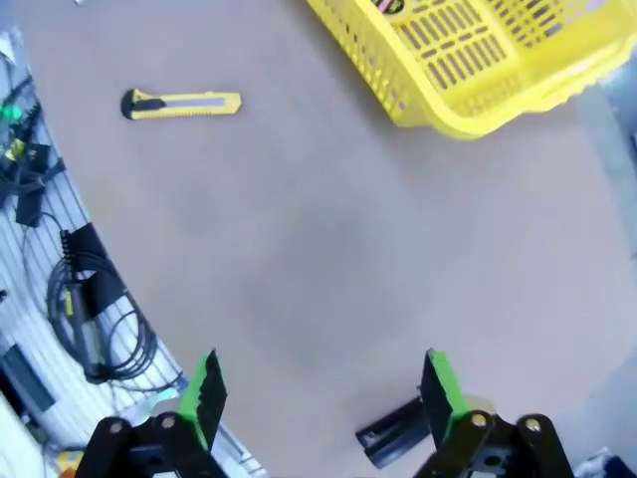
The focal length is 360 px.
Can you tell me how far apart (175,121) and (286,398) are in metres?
0.340

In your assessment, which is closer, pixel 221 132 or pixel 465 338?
pixel 221 132

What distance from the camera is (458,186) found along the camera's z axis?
0.372 meters

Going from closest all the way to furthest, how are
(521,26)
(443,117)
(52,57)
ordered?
(443,117), (521,26), (52,57)

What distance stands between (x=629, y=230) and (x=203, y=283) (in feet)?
1.884

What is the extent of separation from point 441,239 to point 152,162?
0.330 metres

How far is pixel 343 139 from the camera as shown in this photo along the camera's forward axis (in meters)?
0.366

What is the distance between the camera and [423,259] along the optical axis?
1.252 feet

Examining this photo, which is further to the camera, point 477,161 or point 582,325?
point 582,325

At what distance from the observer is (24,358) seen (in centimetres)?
54.3

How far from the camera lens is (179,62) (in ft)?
1.157

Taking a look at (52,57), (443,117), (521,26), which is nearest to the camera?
(443,117)

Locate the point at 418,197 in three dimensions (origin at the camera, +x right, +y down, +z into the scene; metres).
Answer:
(0.106, -0.054, 0.373)

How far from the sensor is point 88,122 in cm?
35.9

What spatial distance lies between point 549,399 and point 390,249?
33.1cm

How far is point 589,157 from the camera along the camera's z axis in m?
0.366

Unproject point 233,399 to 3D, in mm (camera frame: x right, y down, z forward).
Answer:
(-103, 182, 402)

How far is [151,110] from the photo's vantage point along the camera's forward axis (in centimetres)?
34.7

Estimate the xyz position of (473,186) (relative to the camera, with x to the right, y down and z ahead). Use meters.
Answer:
(0.170, -0.068, 0.371)

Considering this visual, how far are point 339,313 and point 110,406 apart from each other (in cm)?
50.1

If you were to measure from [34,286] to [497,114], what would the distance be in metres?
0.740

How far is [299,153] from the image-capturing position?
367 millimetres
